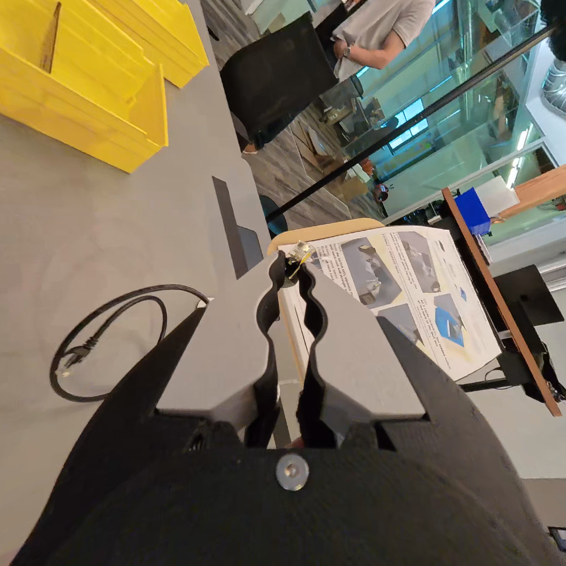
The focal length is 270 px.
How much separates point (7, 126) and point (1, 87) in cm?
4.8

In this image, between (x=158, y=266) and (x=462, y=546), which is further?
(x=158, y=266)

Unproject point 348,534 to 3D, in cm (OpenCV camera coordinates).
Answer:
(1.0, 4.0, 4.1)

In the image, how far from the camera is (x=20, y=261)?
326 mm

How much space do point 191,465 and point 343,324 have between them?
0.06 meters

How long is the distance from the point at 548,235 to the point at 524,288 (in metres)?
2.33

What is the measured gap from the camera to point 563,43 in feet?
4.25

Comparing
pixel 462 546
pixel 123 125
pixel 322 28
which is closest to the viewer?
pixel 462 546

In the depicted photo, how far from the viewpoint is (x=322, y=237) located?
0.47 metres

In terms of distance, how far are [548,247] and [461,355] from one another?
4.19 metres

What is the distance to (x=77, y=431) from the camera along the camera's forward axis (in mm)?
303

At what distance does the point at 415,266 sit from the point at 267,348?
18.74 inches

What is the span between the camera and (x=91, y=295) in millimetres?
369

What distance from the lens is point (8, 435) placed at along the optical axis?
10.45 inches

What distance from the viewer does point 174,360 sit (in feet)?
0.25

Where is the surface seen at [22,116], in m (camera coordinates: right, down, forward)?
(-0.347, -0.222, 0.376)

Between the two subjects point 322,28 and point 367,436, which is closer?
point 367,436

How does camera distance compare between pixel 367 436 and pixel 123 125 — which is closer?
pixel 367 436

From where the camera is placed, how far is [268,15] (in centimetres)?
422.9

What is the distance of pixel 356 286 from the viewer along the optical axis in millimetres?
451

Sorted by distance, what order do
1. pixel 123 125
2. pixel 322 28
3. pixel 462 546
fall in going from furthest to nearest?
pixel 322 28 → pixel 123 125 → pixel 462 546

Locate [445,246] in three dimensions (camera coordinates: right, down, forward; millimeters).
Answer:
(352, -77, 571)

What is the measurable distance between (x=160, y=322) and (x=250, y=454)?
1.382 feet
